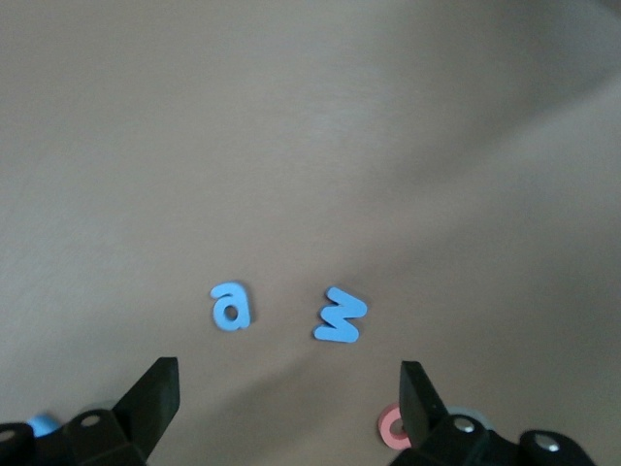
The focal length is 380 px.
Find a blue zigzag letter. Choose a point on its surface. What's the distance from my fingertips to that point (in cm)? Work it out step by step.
Where the fingertips would meet: pixel (289, 379), depth ~ 16.4 cm
Blue zigzag letter: pixel (350, 308), depth ~ 26.9 cm
Ahead = object depth - fingertip depth = 26.9 - 16.4 = 10.5 cm
Right of the fingertips ~ 3.7 cm
Down from the fingertips ~ -1.1 cm
Straight-line distance = sqrt(ahead**2 + right**2 + down**2) = sqrt(10.5**2 + 3.7**2 + (-1.1)**2) = 11.2 cm
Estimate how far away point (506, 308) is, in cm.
28.9
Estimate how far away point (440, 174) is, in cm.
27.8
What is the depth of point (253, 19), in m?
0.26
